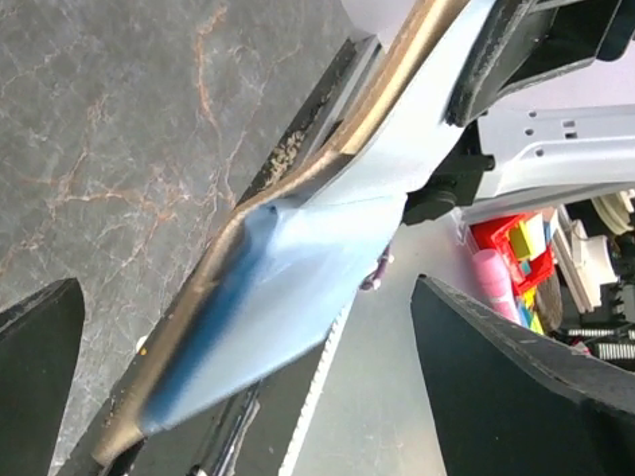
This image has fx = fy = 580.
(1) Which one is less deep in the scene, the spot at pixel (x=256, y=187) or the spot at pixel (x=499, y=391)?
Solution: the spot at pixel (x=499, y=391)
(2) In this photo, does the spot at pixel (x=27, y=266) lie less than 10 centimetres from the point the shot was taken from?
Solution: no
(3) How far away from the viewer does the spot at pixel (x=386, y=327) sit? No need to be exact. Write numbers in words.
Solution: sixty-one centimetres
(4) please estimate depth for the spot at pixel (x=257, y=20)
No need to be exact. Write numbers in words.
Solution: fifty-three centimetres
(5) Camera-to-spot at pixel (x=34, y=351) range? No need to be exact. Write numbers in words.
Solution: eleven centimetres
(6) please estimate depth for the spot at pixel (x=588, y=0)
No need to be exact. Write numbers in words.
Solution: nineteen centimetres
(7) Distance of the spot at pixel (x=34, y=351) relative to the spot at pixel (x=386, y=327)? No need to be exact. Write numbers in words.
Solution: fifty-two centimetres
